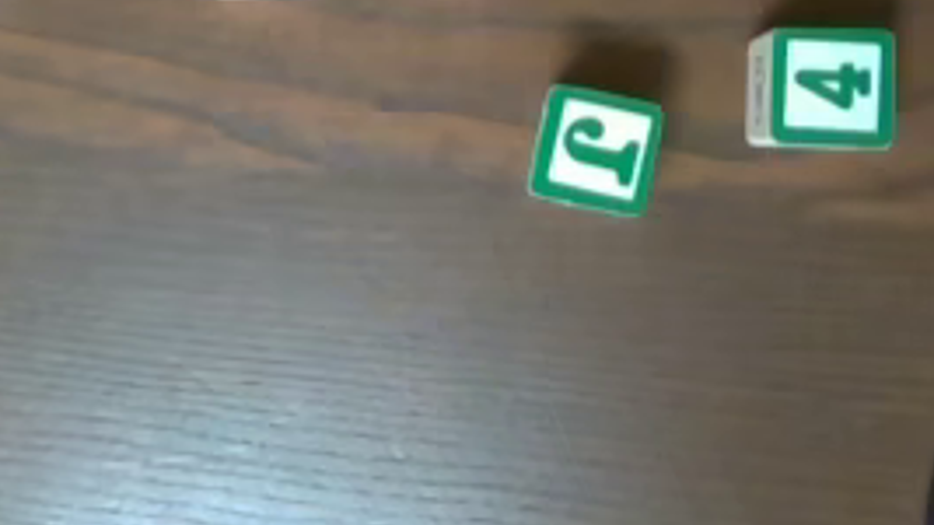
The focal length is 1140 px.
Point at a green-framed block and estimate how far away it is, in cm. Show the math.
Location: (599, 138)
Endpoints: (541, 139), (654, 164)
Size in the image = sqrt((654 - 541)^2 + (164 - 139)^2) = 116 px
Actual size ≈ 3.0 cm
Depth = focal length * actual size / size in the image = 1140 * 3.0 / 116 = 29.5 cm
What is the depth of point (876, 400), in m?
0.313
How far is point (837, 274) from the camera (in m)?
0.315
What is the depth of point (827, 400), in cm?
31.5
